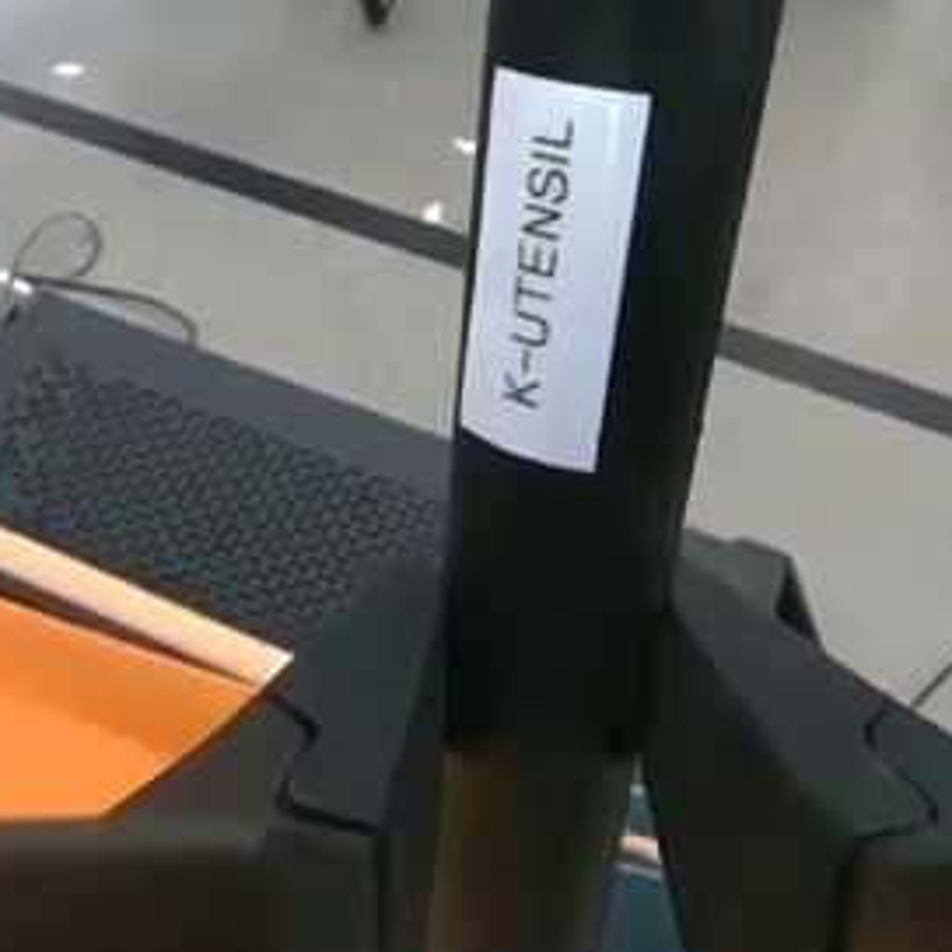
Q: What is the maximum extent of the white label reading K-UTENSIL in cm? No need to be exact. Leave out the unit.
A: 3
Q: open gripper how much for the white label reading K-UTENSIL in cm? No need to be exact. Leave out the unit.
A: 1
